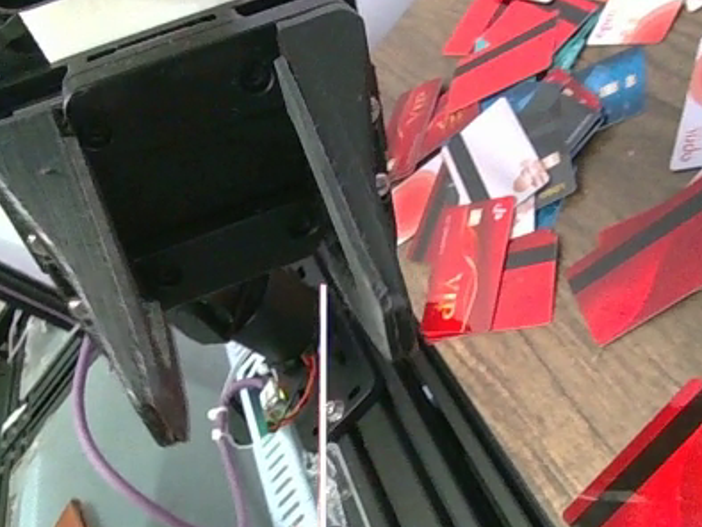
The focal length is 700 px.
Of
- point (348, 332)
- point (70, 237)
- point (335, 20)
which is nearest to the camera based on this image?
point (70, 237)

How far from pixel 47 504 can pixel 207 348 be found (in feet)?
0.940

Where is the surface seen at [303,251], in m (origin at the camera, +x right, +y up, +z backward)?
(-0.014, 0.003, -0.199)

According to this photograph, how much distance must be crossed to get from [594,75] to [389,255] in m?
0.358

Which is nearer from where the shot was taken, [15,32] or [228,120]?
[228,120]

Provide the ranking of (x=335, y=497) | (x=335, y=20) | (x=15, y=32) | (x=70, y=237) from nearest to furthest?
1. (x=70, y=237)
2. (x=335, y=20)
3. (x=15, y=32)
4. (x=335, y=497)

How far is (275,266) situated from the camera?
0.652 feet

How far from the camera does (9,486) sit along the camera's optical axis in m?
0.825

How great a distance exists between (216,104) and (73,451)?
0.676 m

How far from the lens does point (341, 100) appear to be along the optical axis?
14.7cm

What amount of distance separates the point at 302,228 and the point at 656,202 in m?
0.239

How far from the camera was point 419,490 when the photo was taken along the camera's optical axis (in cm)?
37.5

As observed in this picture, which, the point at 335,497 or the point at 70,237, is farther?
the point at 335,497

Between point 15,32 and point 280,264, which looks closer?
point 280,264

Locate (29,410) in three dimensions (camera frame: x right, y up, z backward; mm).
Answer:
(-444, -202, -920)

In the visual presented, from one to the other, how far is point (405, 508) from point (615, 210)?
195 millimetres

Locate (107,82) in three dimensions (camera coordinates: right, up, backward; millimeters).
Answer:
(-54, 40, -154)

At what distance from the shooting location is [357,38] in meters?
0.155

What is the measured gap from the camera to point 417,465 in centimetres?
38.8

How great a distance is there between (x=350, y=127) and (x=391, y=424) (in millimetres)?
300

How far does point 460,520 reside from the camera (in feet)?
1.137

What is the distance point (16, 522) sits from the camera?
29.81 inches

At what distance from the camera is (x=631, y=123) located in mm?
401
